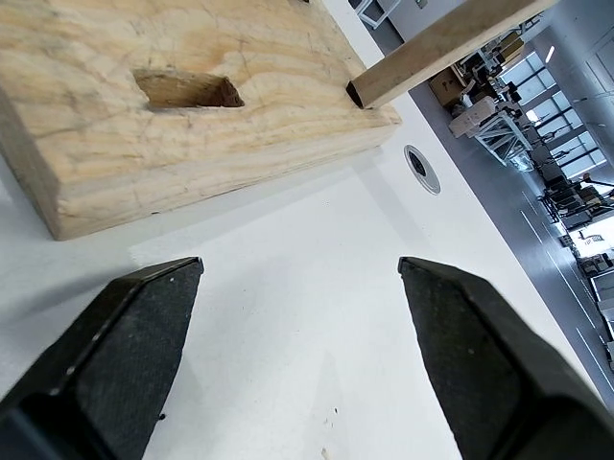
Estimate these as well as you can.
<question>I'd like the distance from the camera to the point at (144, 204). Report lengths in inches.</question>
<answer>3.7 in.</answer>
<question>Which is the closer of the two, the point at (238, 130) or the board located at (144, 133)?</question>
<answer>The board located at (144, 133).</answer>
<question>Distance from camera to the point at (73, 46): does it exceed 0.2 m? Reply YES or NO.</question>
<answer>NO.</answer>
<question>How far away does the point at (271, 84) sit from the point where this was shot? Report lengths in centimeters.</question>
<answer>13.2 cm.</answer>
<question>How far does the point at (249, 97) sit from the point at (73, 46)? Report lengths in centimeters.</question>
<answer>5.8 cm.</answer>
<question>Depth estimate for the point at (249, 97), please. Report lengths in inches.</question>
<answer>4.6 in.</answer>
